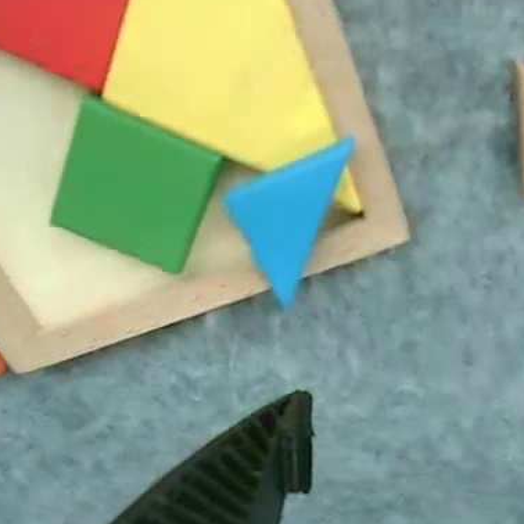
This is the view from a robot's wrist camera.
Measure the width of the green square from the image. Give it in metres.
~0.035 m.

What is the distance between the camera and the red triangle near (36, 3), in metres?
~0.139 m.

How far does the green square lie from the point of view of this shot, in metres?
~0.156 m.

